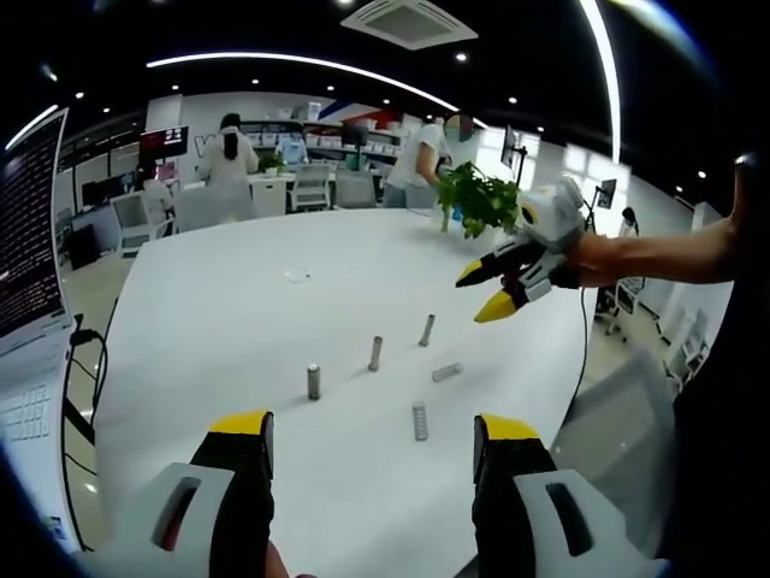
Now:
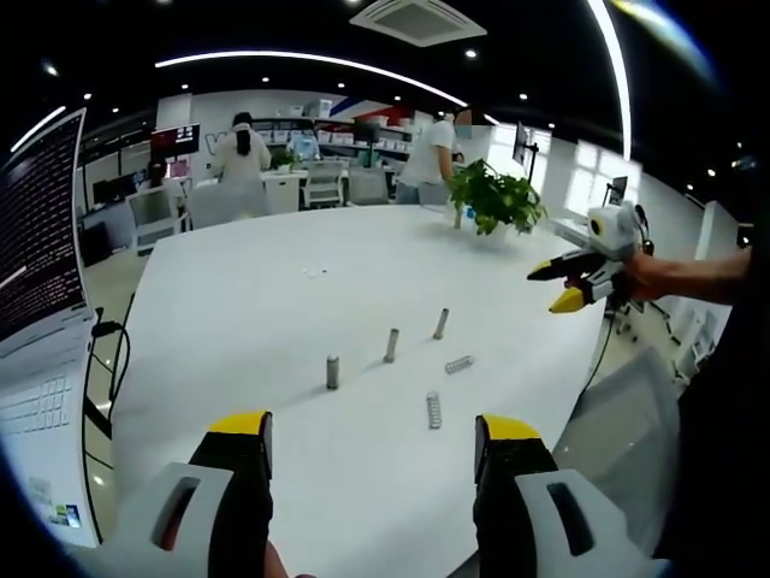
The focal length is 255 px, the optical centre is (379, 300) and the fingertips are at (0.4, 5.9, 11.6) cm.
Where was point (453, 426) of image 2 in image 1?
[441, 434]
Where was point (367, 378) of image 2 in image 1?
[351, 387]
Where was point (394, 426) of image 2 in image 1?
[379, 437]
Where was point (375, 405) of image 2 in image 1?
[360, 415]
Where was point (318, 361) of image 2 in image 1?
[298, 370]
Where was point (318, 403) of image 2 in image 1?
[301, 413]
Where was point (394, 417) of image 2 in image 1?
[379, 427]
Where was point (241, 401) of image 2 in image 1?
[226, 407]
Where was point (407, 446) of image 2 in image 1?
[395, 455]
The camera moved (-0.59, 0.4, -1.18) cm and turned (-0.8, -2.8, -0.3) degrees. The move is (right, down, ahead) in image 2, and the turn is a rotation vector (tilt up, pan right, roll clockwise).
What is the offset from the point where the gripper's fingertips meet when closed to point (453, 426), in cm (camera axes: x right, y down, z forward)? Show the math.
Same point in image 1: (441, 434)
Lens distortion: too large to triangulate
Estimated depth: about 28.6 cm
Right of the camera: about 9.4 cm
Down from the camera: about 16.0 cm
From the fingertips = (right, down, depth) - fingertips = (9.4, 16.0, 28.6) - (0.4, 5.9, 11.6) = (9.0, 10.1, 17.0) cm
If I closed now, would that point be between the fingertips? no
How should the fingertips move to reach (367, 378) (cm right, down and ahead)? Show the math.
Same point in image 1: (351, 387)
Lens distortion: small
With the camera's turn undone = (351, 387) rotated by (0.8, 2.8, 0.3) degrees = (363, 383)
Shift in y = 383 - 378 = 5 px, too small to triangulate
Estimated depth: about 34.4 cm
Right of the camera: about -1.6 cm
Down from the camera: about 10.9 cm
From the fingertips = (right, down, depth) - fingertips = (-1.6, 10.9, 34.4) - (0.4, 5.9, 11.6) = (-2.0, 5.0, 22.8) cm
If I closed now, would that point be between the fingertips? no
